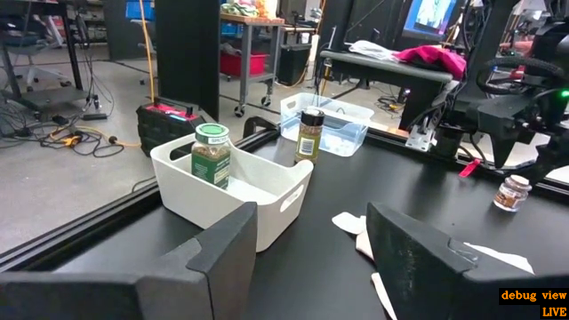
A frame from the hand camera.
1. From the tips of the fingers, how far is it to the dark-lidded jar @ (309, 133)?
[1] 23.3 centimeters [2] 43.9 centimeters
2
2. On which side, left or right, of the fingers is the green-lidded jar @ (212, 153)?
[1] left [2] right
1
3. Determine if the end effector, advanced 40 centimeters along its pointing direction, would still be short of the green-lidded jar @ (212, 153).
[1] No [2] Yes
1
